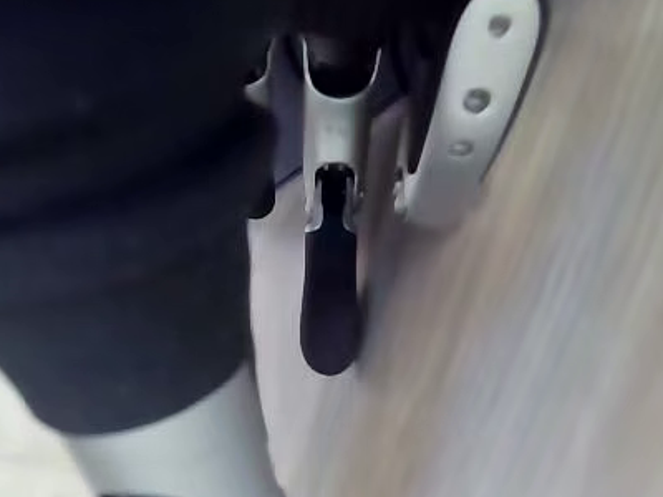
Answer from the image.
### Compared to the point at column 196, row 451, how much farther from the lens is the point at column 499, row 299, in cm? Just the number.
3.5

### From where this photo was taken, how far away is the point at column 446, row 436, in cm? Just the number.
9.3

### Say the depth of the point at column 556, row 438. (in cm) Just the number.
7.6

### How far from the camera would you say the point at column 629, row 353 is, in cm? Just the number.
7.2

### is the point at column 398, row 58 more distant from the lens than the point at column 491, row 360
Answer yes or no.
Yes

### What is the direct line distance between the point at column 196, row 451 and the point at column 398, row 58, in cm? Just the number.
9.6

